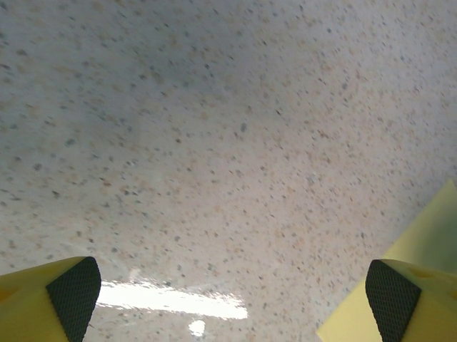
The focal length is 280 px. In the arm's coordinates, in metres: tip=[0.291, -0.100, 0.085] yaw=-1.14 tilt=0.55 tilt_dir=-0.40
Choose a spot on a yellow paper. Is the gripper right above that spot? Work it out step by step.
Yellow paper: at (427, 244)
Where the gripper would land: (179, 216)
Offset right in the image ≈ 0.233 m
Offset up in the image ≈ -0.052 m
Image right, in the arm's axes = (cos(yaw), sin(yaw)) = (cos(-1.14), sin(-1.14)) = (0.418, -0.909)
Image up, in the arm's axes = (-sin(yaw), cos(yaw)) = (0.909, 0.418)
Move = offset right × image right + offset up × image up = 0.233 × (0.418, -0.909) + (-0.052) × (0.909, 0.418) = (0.050, -0.234) m
Target = tip + move = (0.291, -0.100) + (0.050, -0.234) = (0.341, -0.334) m
Length of the move = √(0.050² + (-0.234)²) = 0.239 m
Lined up (within 0.02 m)? 0.239 ≥ 0.02, so no
